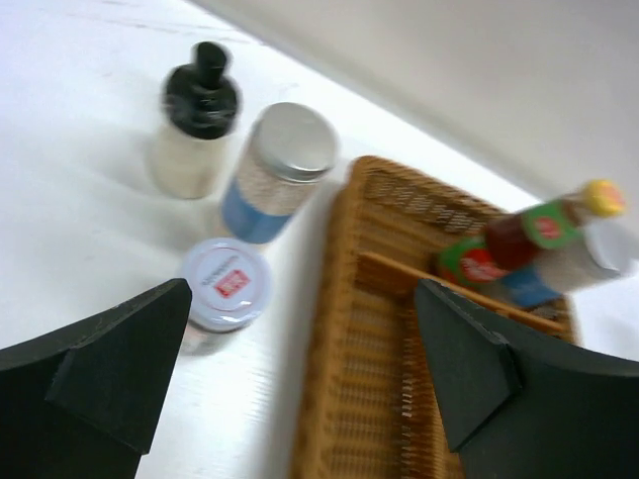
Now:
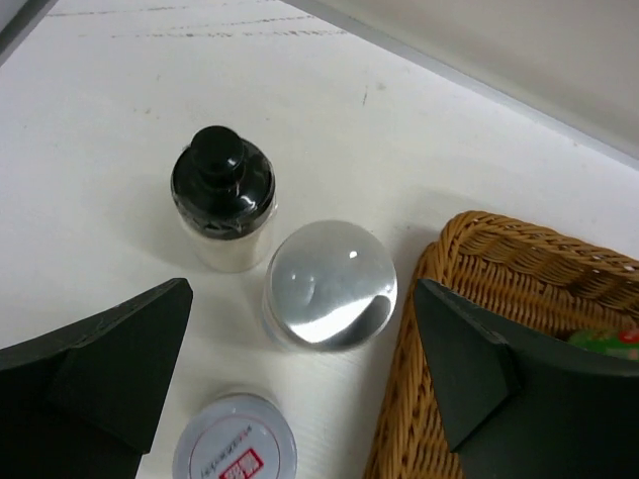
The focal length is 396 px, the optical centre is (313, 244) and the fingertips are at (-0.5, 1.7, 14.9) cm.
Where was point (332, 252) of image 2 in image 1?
[298, 118]
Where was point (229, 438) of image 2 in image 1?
[220, 261]
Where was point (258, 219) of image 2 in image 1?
[229, 123]
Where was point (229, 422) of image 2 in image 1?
[219, 252]
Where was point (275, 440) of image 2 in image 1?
[254, 266]
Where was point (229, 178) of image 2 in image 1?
[215, 80]
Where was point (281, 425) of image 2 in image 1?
[258, 257]
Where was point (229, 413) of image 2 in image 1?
[218, 246]
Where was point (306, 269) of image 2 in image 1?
[283, 125]
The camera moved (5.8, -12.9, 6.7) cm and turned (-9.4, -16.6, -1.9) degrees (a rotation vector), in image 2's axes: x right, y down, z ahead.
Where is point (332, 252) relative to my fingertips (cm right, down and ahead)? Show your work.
In image 1: (298, 118)
Lens distortion: small
With the camera's turn undone = (298, 118) rotated by (9.4, 16.6, 1.9) degrees = (424, 37)
Disparity in y = 37 − 252 = -215 px
Pixels from centre = 37 − 244 = -207 px
Depth = (focal length × move down − pixels from centre × move ahead) ÷ disparity = (396 × (-12.9) − (-207) × 6.7) ÷ (-215) = (-5108.4 − (-1386.9)) ÷ (-215) = -3721.5 ÷ (-215) = 17.3 cm
Right of the camera = (x − centre x) × depth ÷ focal length = (332 − 313) × 17.3 ÷ 396 = 0.8 cm
Down from the camera = (y − centre y) × depth ÷ focal length = (252 − 244) × 17.3 ÷ 396 = 0.3 cm
Offset = (right, down, depth) − fingertips = (0.8, 0.3, 17.3) − (-0.5, 1.7, 14.9) = (1.3, -1.4, 2.4) cm
Between the fingers? no
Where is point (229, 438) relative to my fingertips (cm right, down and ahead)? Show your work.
In image 1: (220, 261)
Lens distortion: small
With the camera's turn undone = (220, 261) rotated by (9.4, 16.6, 1.9) degrees = (337, 195)
Disparity in y = 195 − 438 = -243 px
Pixels from centre = 195 − 244 = -49 px
Depth = (focal length × move down − pixels from centre × move ahead) ÷ disparity = (396 × (-12.9) − (-49) × 6.7) ÷ (-243) = (-5108.4 − (-328.3)) ÷ (-243) = -4780.1 ÷ (-243) = 19.7 cm
Right of the camera ≈ -4.2 cm
Down from the camera ≈ 9.8 cm
Offset = (right, down, depth) − fingertips = (-4.2, 9.8, 19.7) − (-0.5, 1.7, 14.9) = (-3.7, 8.1, 4.8) cm
Between the fingers? no
